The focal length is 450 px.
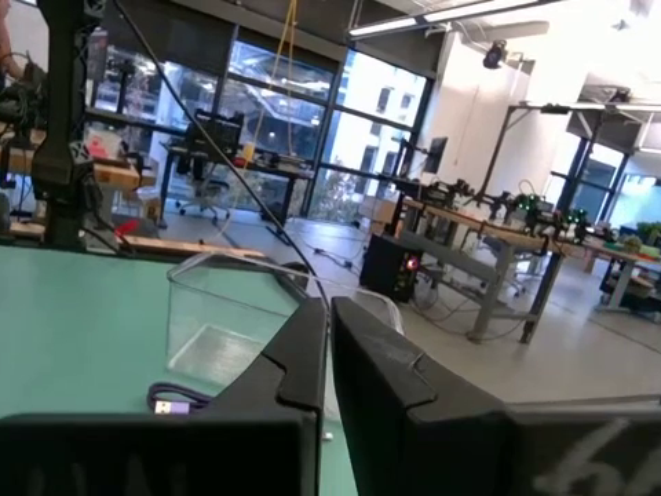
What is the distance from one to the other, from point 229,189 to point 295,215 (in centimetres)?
86.1

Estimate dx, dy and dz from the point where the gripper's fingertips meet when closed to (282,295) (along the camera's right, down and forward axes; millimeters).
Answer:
(-80, 59, 620)

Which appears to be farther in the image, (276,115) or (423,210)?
(276,115)

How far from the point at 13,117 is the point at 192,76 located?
3.19 meters

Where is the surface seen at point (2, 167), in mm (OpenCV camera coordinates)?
(-1075, -264, 1377)

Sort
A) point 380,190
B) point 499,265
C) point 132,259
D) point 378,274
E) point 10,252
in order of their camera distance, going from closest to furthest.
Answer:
1. point 10,252
2. point 132,259
3. point 499,265
4. point 378,274
5. point 380,190

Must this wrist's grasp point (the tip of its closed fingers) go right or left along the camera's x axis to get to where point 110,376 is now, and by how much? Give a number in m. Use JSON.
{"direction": "left", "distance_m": 0.205}

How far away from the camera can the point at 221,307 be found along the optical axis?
16.54 inches

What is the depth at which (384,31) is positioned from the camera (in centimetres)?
467.1

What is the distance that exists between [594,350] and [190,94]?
417.2 cm

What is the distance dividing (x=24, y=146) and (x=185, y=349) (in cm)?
140.7

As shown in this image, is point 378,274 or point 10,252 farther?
point 378,274

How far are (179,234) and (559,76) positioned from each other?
13.560 ft

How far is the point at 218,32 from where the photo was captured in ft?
14.06

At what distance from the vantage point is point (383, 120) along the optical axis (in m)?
5.24

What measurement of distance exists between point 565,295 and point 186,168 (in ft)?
14.31

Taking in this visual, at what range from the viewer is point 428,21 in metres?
4.26

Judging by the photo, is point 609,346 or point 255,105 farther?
point 255,105

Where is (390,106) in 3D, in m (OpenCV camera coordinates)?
(0.684, -1.636, 5.262)

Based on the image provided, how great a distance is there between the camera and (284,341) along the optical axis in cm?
8.0

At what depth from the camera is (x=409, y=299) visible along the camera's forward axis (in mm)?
3710

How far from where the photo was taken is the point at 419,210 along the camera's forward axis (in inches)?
152.21

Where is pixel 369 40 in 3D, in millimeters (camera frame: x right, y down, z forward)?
(425, -2278, 4957)

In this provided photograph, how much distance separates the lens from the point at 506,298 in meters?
3.57

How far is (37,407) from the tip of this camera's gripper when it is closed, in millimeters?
343

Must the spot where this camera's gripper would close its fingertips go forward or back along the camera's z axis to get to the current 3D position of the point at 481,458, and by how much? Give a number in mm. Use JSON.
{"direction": "back", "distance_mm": 68}

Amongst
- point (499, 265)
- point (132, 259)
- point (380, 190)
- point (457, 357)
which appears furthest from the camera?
point (380, 190)
